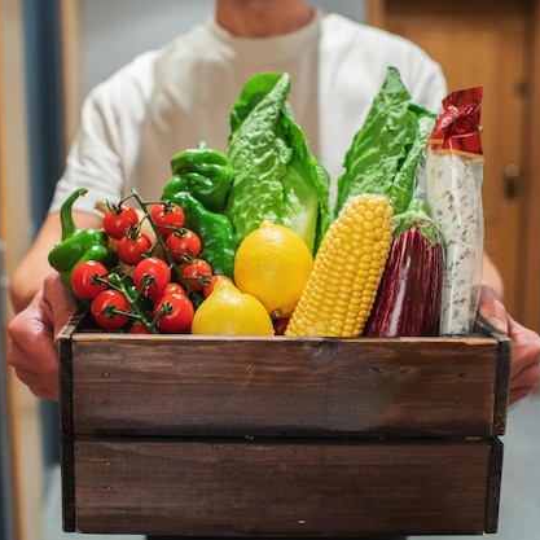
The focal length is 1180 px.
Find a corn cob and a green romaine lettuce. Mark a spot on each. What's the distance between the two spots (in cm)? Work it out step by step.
Corn cob: pixel (346, 271), depth ~ 90.6 cm
Green romaine lettuce: pixel (273, 165), depth ~ 104.4 cm
Gap in the image plane ~ 10.9 cm
Depth gap = 104.4 - 90.6 = 13.8 cm
Straight-line distance = sqrt(gap in the image plane**2 + depth gap**2) = sqrt(10.9**2 + 13.8**2) = 17.6 cm
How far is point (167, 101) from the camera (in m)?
1.367
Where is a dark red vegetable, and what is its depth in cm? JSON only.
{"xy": [409, 288], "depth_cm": 90.8}
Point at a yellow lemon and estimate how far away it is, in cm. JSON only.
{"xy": [273, 267], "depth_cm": 94.6}
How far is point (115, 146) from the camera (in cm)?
133.6
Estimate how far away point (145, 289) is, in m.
0.926
